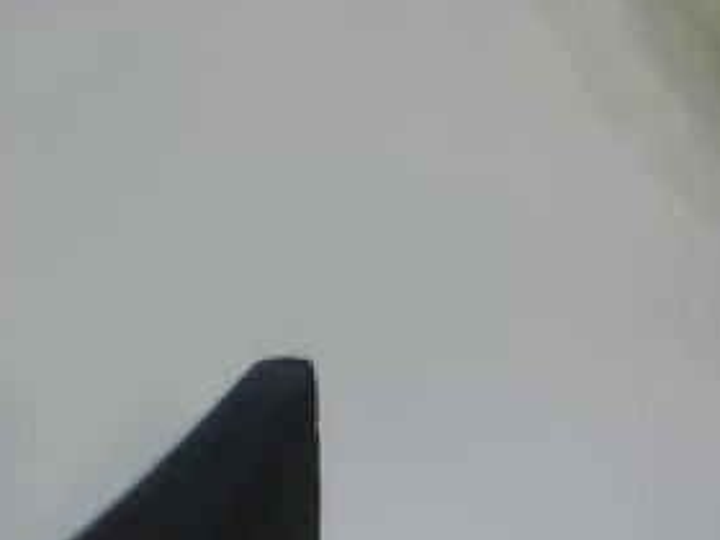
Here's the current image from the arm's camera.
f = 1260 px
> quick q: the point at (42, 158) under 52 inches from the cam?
yes
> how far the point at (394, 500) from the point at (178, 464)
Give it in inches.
14.2 inches
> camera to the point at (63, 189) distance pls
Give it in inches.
21.8 inches
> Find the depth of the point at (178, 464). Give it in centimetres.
10.0 centimetres
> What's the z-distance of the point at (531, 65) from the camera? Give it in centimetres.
52.4 centimetres
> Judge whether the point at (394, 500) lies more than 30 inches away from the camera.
no
